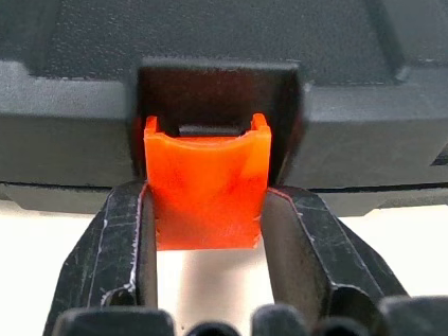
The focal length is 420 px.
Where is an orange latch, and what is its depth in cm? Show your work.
Pixel: (207, 180)
Edges: (149, 183), (267, 180)
Apparent span = √((267 − 149)² + (183 − 180)²) = 118 px
Physical span ≈ 2.8 cm
Depth = focal length × physical span ÷ apparent span = 420 × 2.8 ÷ 118 = 10.0 cm
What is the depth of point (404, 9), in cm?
9.8
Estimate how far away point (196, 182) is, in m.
0.100
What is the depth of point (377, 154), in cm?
9.9
